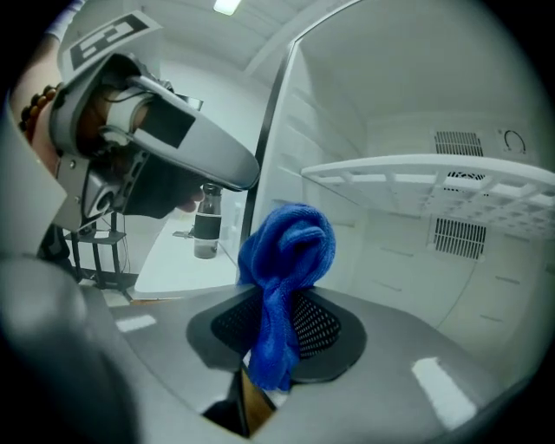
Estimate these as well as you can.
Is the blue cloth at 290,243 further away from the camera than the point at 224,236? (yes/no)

no

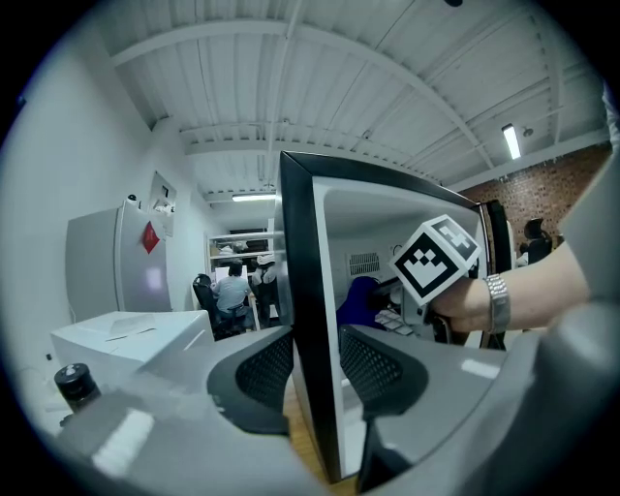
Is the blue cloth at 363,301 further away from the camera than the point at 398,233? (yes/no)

no

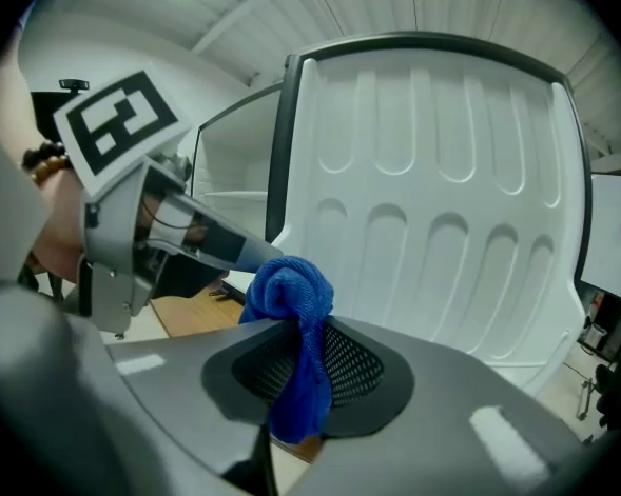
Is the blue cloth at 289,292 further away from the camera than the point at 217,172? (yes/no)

no

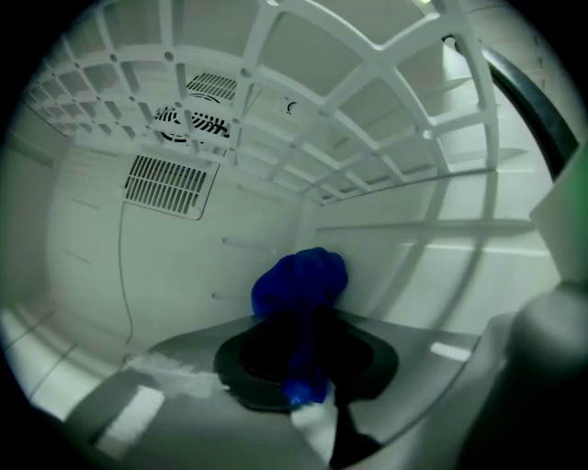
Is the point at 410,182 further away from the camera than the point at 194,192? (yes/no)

no

